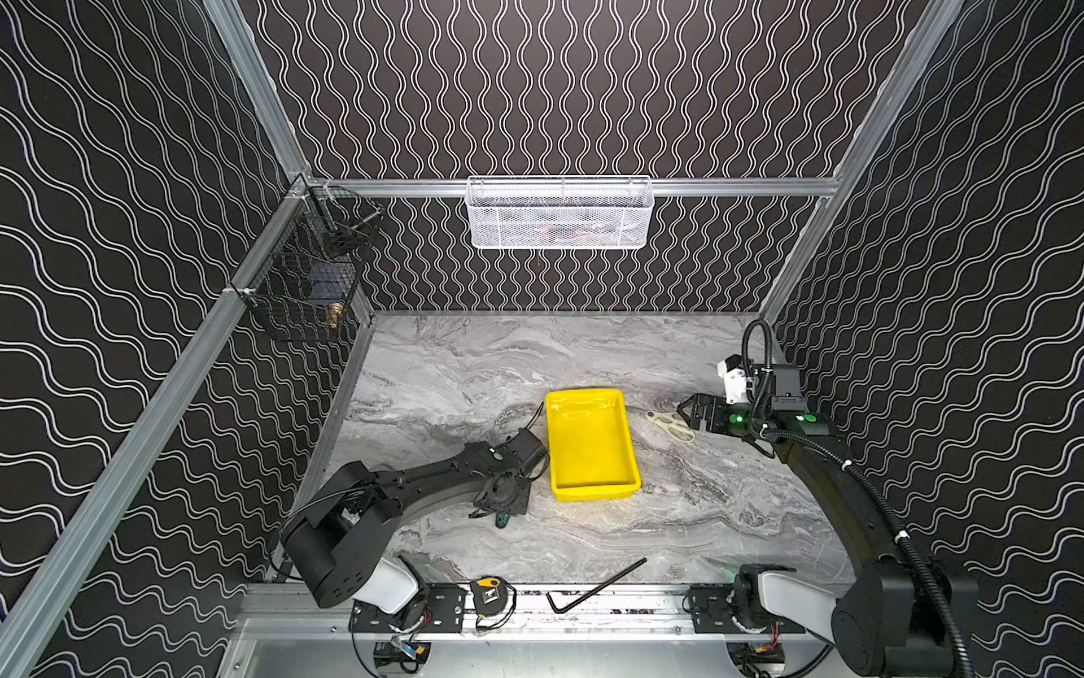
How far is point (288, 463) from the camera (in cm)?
90.5
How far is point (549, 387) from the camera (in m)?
1.072
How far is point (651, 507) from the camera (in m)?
0.879
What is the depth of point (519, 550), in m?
0.826
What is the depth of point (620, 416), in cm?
93.7
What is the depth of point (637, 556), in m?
0.820
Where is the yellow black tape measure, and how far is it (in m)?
(489, 592), 0.749 m
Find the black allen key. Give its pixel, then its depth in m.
(605, 583), 0.783 m
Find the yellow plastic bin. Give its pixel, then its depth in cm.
(592, 451), 94.0 cm
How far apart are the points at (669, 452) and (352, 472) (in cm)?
70.6
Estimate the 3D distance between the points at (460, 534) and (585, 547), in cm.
25.2
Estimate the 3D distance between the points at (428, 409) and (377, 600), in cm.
50.0
